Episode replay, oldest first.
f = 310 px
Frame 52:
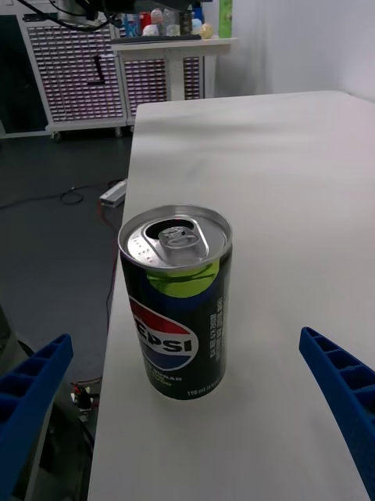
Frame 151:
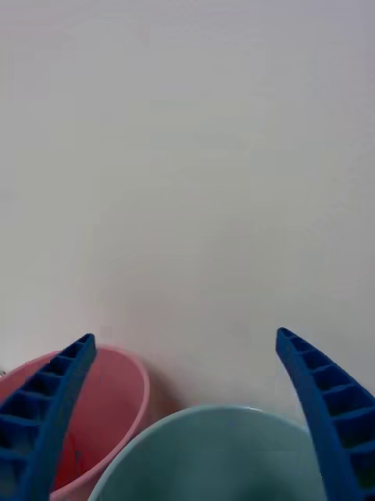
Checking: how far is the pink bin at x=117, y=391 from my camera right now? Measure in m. 0.34
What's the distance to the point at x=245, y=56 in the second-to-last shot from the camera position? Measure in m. 1.75
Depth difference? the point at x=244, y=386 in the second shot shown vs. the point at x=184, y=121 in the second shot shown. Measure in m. 0.05
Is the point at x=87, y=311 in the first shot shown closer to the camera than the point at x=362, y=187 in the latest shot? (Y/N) N.
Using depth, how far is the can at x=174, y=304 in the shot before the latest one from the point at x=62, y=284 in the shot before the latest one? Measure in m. 1.41
